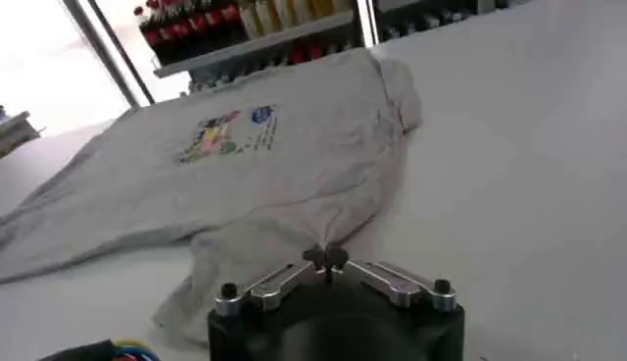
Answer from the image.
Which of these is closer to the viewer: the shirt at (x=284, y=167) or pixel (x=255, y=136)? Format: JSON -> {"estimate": "shirt at (x=284, y=167)"}
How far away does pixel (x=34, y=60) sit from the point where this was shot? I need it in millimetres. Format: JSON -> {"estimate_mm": 2091}
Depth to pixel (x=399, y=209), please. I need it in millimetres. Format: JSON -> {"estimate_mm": 272}
